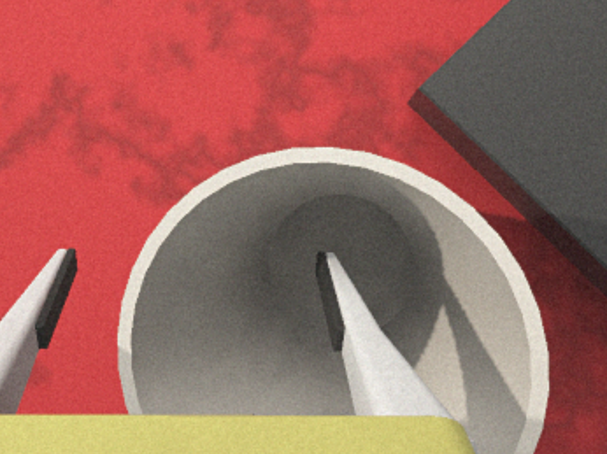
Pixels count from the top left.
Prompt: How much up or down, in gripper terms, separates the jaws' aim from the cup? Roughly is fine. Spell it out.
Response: Fifty millimetres down.

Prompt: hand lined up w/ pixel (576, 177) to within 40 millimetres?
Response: Nope.

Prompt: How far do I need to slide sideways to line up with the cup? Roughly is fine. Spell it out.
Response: Twenty millimetres right.

